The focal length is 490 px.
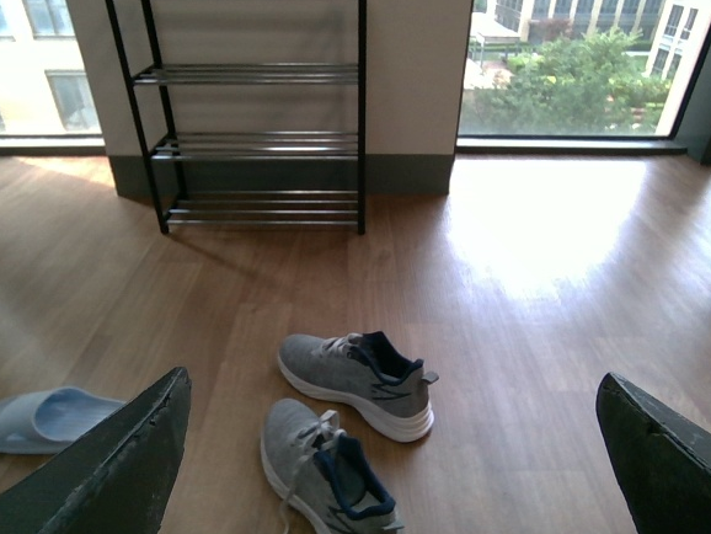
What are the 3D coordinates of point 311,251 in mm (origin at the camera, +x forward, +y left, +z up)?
(1118, 99, 35)

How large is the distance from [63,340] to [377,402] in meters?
0.573

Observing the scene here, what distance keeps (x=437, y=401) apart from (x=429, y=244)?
0.485 metres

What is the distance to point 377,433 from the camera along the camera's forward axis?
0.695 m

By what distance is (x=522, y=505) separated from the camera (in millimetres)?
602

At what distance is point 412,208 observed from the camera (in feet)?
4.340

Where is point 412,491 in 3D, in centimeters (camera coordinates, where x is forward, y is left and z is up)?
(62.1, -7.3, -28.8)

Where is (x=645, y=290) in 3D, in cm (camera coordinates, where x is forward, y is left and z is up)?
(98.5, -58.6, -4.9)

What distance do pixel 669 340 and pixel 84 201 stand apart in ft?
4.698

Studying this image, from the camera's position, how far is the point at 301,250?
1.124m

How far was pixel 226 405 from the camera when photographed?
734 millimetres

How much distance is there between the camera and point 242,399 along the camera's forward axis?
0.743 m

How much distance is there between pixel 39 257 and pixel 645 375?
1231 millimetres

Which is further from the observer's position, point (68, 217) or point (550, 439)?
point (68, 217)

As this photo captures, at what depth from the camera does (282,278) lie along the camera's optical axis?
3.352 ft

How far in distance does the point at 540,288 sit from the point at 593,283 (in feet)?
0.390

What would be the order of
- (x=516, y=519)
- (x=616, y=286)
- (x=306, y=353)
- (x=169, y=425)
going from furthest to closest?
(x=616, y=286)
(x=306, y=353)
(x=516, y=519)
(x=169, y=425)

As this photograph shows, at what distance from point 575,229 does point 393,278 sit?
0.520 meters

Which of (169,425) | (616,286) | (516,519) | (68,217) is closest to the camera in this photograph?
(169,425)

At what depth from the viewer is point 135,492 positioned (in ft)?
0.253

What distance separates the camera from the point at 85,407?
666 mm

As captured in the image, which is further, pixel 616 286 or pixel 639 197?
pixel 639 197

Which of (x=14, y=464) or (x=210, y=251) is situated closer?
(x=14, y=464)
